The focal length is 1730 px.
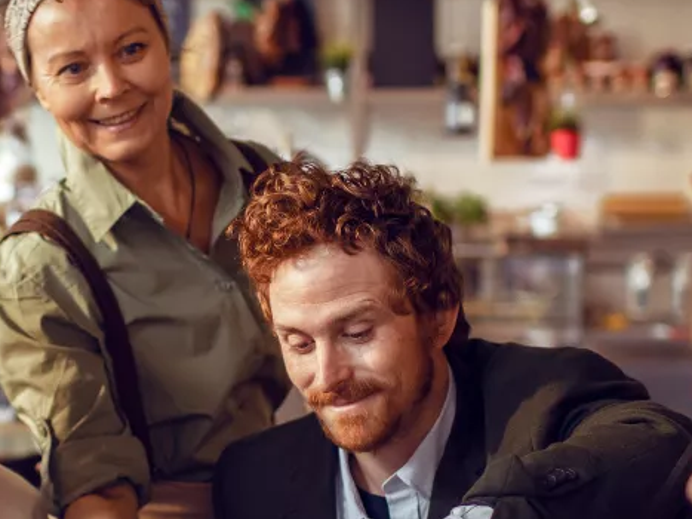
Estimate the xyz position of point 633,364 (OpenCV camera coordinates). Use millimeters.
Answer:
(1138, 418, 7062)

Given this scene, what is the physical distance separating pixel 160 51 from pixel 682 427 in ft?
3.10

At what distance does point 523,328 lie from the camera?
23.6ft

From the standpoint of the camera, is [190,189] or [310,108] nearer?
[190,189]

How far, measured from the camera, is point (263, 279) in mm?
2253

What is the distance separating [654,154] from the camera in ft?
27.2

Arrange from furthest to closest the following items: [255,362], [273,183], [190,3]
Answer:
1. [190,3]
2. [255,362]
3. [273,183]

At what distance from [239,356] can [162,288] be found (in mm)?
157

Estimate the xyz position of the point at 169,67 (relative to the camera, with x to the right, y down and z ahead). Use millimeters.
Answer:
(-270, -294, 2643)

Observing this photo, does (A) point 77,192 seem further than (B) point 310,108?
No

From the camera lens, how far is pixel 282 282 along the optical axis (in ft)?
7.22

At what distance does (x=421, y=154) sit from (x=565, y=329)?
140 centimetres

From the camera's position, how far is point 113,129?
256 cm

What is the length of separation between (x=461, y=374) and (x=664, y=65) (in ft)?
19.3

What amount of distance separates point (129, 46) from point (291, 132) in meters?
5.48

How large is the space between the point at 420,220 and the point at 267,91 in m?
5.61

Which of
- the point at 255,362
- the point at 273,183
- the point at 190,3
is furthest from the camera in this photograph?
the point at 190,3

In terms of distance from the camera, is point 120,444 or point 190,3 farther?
point 190,3

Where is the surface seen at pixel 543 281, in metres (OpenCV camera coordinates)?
(0.82, 0.09, 7.36)

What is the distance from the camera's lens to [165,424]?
8.61ft

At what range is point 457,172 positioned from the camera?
8249mm

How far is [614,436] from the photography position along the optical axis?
215 cm

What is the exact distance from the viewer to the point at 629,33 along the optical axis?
8271mm
